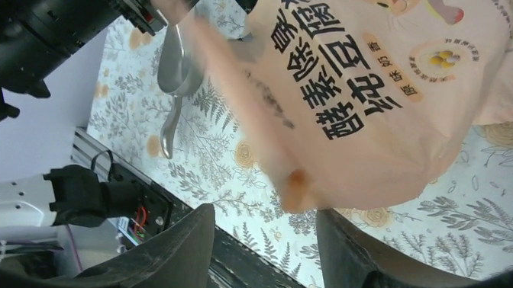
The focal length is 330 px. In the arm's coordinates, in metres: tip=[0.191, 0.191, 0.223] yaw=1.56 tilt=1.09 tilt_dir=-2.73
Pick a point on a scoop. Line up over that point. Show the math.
Scoop: at (174, 75)
Where the gripper would land: (405, 197)
Gap right in the picture ≈ -0.335 m
Gap up in the picture ≈ 0.187 m
Picture right, in the arm's axes = (cos(yaw), sin(yaw)) = (cos(1.56), sin(1.56)) = (0.011, 1.000)
Picture up, in the arm's axes = (-sin(yaw), cos(yaw)) = (-1.000, 0.011)
Move = gap right × picture right + gap up × picture up = -0.335 × (0.011, 1.000) + 0.187 × (-1.000, 0.011) = (-0.191, -0.333) m
Goal = tip + move = (0.191, 0.191) + (-0.191, -0.333) = (0.000, -0.142) m
Distance to move = √((-0.191)² + (-0.333)²) = 0.384 m
Already lined up (within 0.02 m)? 0.384 ≥ 0.02, so no
